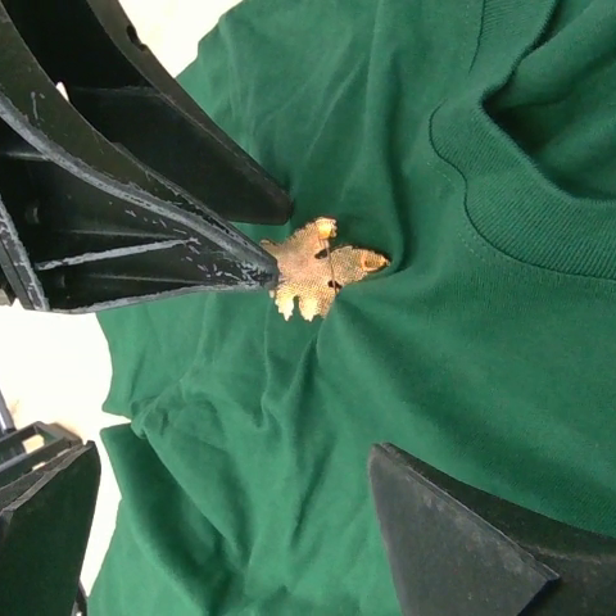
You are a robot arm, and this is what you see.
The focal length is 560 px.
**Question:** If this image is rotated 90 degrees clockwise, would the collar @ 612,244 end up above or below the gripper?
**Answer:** Below

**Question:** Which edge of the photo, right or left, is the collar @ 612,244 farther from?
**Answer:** Left

